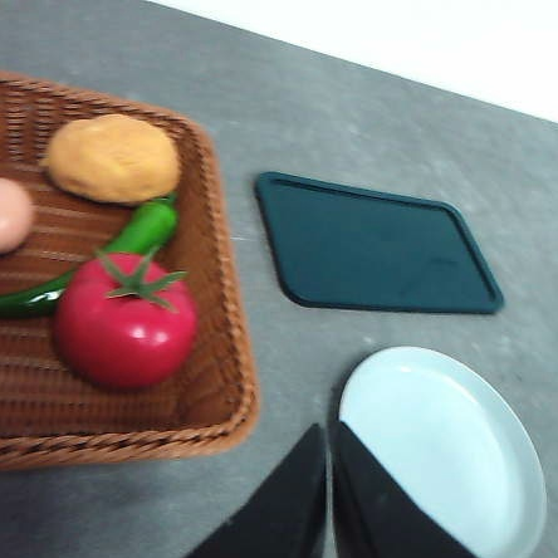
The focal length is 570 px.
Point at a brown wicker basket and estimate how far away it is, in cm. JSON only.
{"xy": [225, 314], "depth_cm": 37.6}
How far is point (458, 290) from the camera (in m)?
0.607
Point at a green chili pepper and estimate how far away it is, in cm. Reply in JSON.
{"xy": [34, 299], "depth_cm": 35.4}
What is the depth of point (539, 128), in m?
1.014
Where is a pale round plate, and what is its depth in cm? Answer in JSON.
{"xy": [453, 453], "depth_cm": 46.9}
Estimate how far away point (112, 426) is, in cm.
35.2
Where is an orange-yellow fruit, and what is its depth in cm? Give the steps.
Location: (113, 158)
Edge pixels: (107, 203), (117, 114)
Apparent size = √((117 - 107)² + (203 - 114)²) = 90 px
Physical size ≈ 6.4 cm
Distance from the camera = focal length · physical size / apparent size = 570 · 6.4 / 90 = 40.5 cm
